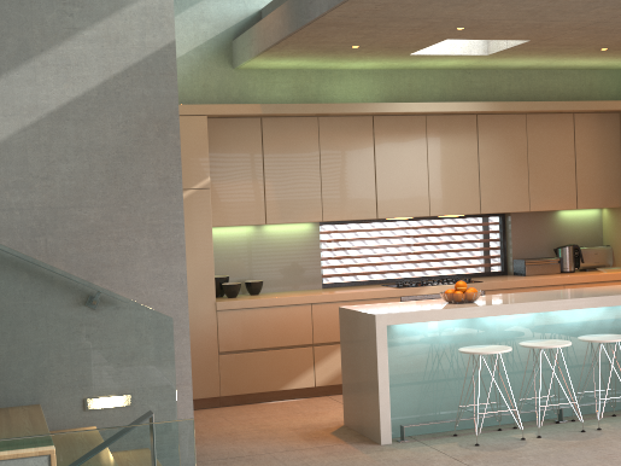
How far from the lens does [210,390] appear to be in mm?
9059

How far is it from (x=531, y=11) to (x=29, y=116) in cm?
344

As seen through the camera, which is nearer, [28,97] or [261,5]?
[28,97]

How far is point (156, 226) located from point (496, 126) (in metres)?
4.33

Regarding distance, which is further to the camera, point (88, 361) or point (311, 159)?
point (311, 159)

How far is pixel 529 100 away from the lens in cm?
1061

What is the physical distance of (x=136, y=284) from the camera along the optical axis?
6.84 meters

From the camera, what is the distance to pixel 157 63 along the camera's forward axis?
6870mm

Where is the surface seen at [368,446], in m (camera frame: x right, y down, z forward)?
(0.40, 1.46, 7.32)

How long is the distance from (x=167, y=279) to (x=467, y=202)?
156 inches

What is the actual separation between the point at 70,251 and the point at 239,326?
8.72 ft

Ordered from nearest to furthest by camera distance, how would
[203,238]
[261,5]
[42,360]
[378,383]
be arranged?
[42,360] < [378,383] < [203,238] < [261,5]

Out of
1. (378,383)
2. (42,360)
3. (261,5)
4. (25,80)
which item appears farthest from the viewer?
(261,5)

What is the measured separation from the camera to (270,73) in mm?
9837

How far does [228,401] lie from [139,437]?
5816 mm

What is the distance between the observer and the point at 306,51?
28.9 feet

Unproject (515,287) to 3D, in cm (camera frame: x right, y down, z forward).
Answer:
(192, 51, 988)

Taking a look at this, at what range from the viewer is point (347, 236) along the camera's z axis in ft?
33.5

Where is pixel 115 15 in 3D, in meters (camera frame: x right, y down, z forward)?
(-1.23, -1.37, 6.79)

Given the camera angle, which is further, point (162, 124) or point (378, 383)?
point (378, 383)

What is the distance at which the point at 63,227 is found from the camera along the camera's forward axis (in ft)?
22.0

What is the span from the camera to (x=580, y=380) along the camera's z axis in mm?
7724

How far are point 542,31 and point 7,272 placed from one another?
15.6 ft
